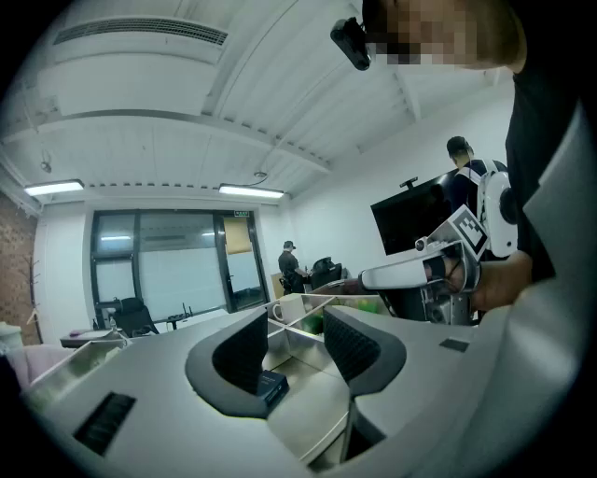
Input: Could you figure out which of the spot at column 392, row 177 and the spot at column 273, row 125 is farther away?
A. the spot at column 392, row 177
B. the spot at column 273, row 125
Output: A.
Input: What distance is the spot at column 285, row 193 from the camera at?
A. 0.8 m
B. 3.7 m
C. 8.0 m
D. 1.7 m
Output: B.
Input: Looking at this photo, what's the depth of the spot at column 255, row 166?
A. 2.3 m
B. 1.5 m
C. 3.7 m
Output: A.
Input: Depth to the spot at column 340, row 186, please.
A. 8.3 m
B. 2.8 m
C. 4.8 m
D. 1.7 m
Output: B.
